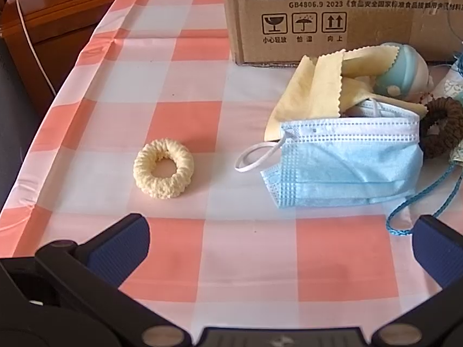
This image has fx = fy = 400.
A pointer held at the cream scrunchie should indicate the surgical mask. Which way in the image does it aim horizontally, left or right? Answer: right
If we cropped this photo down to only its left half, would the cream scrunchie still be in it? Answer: yes
